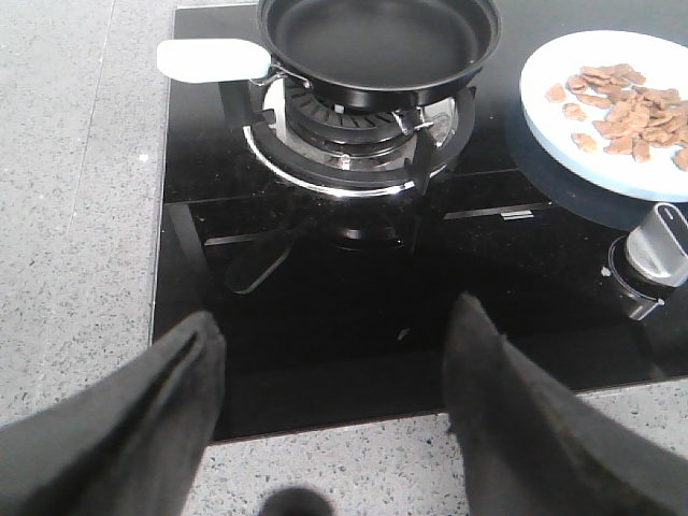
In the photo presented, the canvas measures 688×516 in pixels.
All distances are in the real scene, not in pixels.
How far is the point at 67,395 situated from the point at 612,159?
393 mm

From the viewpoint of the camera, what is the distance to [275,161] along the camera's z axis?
0.391 metres

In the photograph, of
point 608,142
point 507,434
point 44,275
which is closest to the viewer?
point 507,434

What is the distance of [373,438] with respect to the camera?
28.4 cm

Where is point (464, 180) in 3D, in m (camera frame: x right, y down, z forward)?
(0.089, -0.040, 0.392)

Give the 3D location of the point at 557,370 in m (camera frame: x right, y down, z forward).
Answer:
(0.122, 0.078, 0.306)

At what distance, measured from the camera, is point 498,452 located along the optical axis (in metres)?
0.092

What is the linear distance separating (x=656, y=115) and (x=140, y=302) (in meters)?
0.403

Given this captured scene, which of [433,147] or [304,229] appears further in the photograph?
[304,229]

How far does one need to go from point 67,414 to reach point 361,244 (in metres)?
0.287

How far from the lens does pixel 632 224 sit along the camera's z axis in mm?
370

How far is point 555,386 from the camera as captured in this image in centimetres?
8.4

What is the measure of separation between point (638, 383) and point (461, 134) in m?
0.208

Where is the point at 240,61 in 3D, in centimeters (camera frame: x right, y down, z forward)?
(-5.9, -9.7, 29.8)

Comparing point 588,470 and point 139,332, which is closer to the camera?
point 588,470

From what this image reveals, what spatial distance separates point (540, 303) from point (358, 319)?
0.376 ft

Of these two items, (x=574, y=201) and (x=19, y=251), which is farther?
(x=574, y=201)

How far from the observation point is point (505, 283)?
33.9 cm

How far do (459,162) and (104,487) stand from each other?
365mm

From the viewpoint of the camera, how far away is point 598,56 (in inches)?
18.14

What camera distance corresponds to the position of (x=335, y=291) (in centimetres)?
33.2

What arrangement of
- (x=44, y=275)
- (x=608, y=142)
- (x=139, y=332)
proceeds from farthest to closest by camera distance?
(x=608, y=142)
(x=44, y=275)
(x=139, y=332)

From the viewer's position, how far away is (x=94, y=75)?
0.459 m
